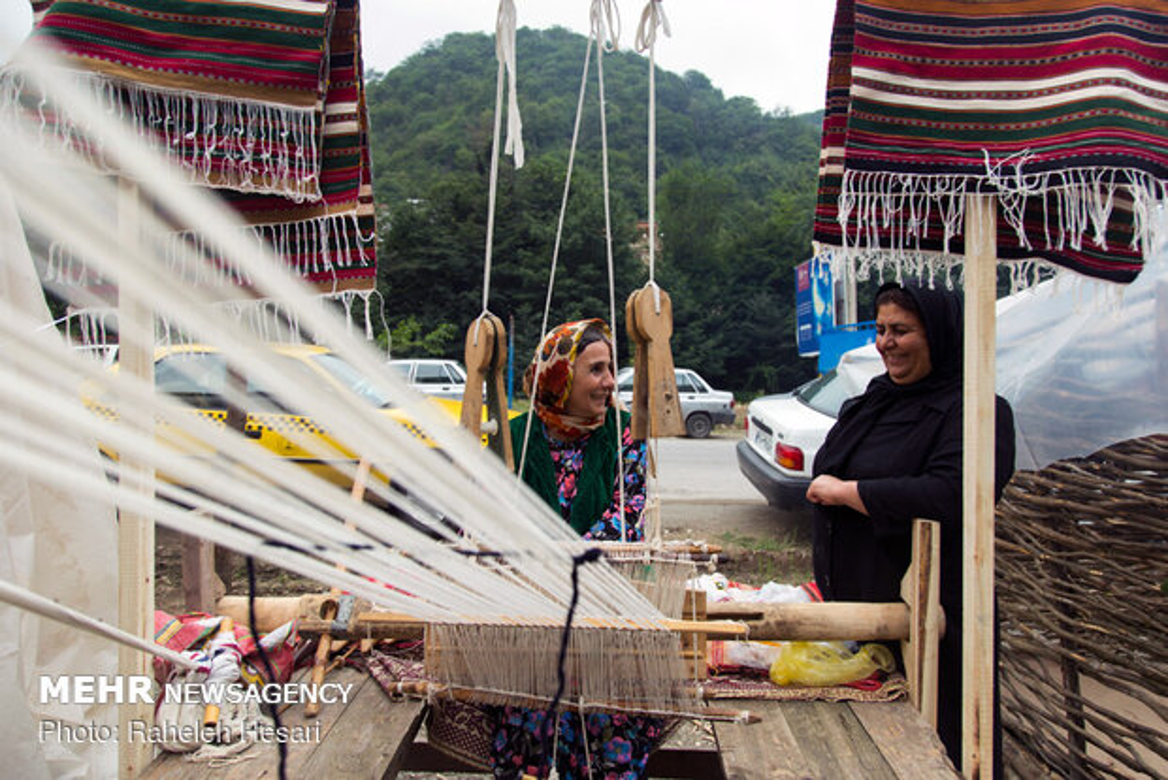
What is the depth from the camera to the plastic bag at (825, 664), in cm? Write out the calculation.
Edge pixels: (771, 664), (895, 664)
Real size parallel to the image plane ≈ 31.6 cm
Size in the image = 895 − 771 = 124 px
Focal length ≈ 740 px
Distance = focal length × real size / size in the image = 740 × 31.6 / 124 = 188.6 cm
